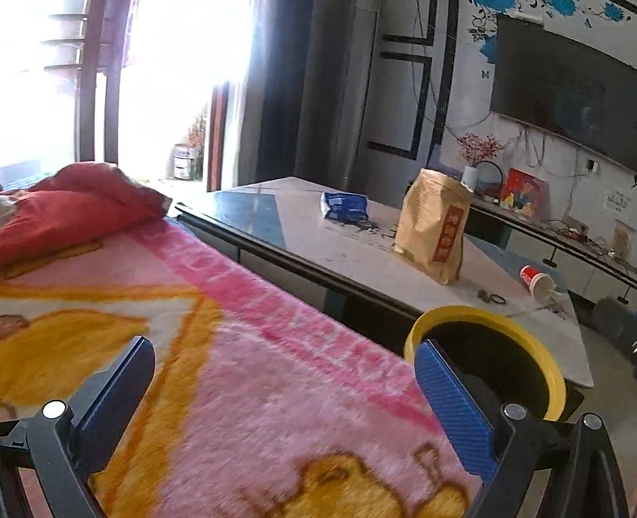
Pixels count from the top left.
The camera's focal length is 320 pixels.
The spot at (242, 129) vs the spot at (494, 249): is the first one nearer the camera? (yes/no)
No
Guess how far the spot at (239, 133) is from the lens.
~68.3 inches
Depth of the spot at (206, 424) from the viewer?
~8.1 inches
